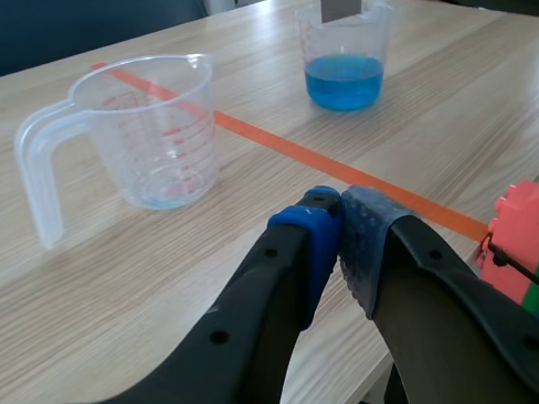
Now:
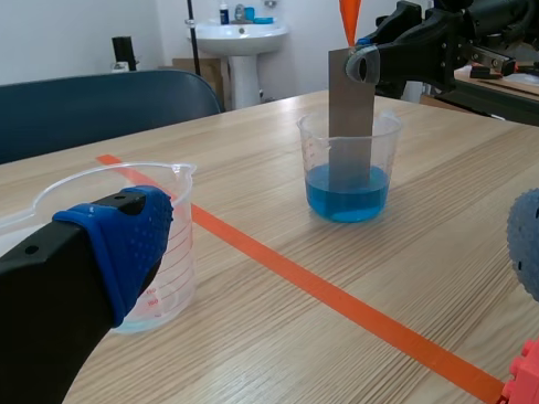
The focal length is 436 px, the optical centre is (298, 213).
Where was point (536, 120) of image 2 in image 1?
[521, 10]
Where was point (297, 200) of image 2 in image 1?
[296, 93]
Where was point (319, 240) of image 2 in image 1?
[322, 126]
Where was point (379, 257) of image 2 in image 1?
[378, 138]
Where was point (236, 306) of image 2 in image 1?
[256, 183]
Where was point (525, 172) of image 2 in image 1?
[509, 59]
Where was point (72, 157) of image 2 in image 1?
[66, 67]
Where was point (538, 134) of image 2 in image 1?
[523, 22]
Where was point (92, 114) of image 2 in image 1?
[76, 23]
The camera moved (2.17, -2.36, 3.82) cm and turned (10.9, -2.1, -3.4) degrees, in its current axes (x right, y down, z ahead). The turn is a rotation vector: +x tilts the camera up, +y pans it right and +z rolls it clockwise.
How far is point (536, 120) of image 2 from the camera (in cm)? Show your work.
In image 1: (521, 10)
Lens distortion: small
Without the rotation = (521, 10) rotated by (-10.9, 2.1, 3.4) degrees = (535, 114)
Shift in y = 114 - 120 = -6 px, too small to triangulate
Depth by eye ≈ 77.4 cm
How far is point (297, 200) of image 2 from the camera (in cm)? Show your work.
In image 1: (296, 93)
Lens distortion: small
Without the rotation = (296, 93) rotated by (-10.9, 2.1, 3.4) degrees = (316, 179)
Shift in y = 179 - 200 = -21 px
Pixels from centre = 179 - 213 = -34 px
Depth = (focal length · move down - pixels from centre · move ahead) / shift = (436 · (-2.36) - (-34) · 3.82) / (-21) = (-1028.96 - (-129.88)) / (-21) = -899.08 / (-21) = 42.8 cm
